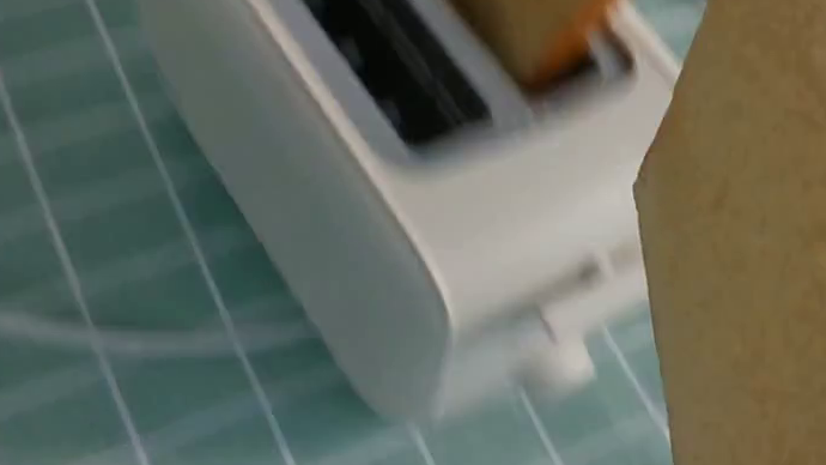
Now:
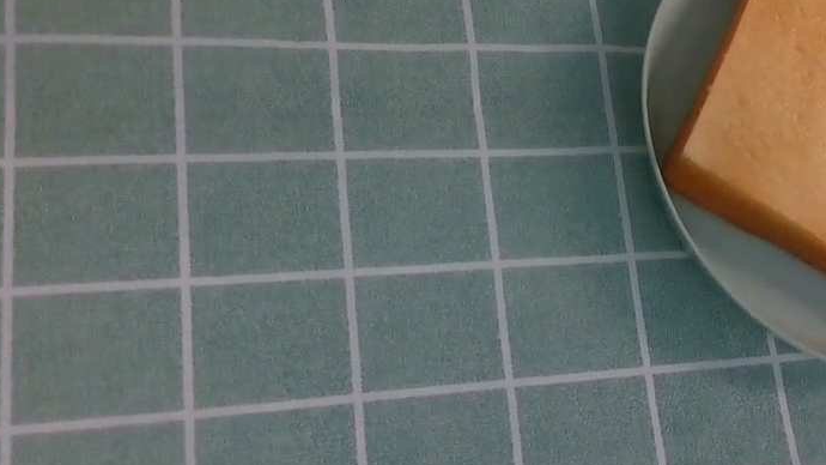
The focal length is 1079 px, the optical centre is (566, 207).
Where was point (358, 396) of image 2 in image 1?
out of view
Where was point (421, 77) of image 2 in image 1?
out of view
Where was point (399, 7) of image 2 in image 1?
out of view
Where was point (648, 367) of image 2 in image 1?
out of view
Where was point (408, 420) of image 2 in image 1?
out of view
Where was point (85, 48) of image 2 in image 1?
out of view
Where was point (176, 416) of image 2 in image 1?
out of view
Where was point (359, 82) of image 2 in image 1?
out of view
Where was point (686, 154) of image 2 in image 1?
out of view
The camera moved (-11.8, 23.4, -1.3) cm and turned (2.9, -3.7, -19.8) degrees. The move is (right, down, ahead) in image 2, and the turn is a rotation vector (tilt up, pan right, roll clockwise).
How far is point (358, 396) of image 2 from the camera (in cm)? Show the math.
In image 1: out of view, so can't triangulate
Estimated depth ≈ 32.6 cm
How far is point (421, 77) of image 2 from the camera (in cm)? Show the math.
In image 1: out of view, so can't triangulate
Estimated depth ≈ 36.8 cm
